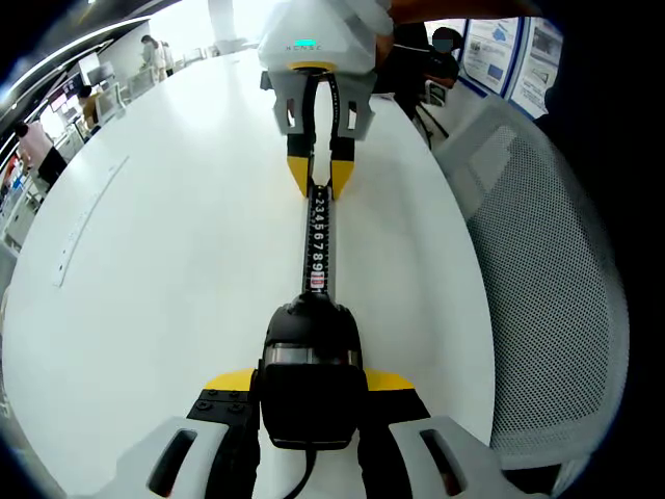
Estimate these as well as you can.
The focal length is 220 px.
### Let me know the depth of the tape measure at (310, 347). (in mm)
Approx. 80 millimeters

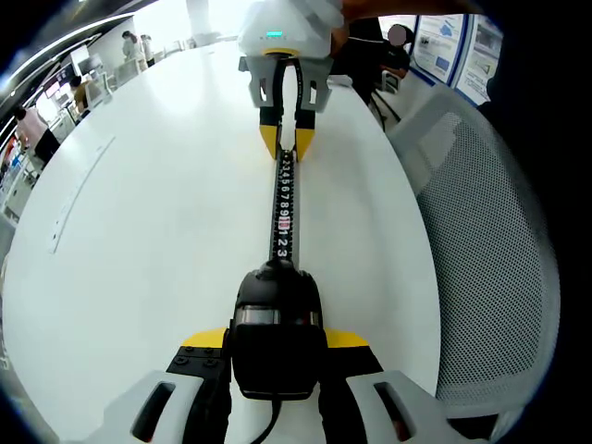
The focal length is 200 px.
### Let me know the depth of the surface at (441, 280). (in mm)
Approx. 187 millimeters

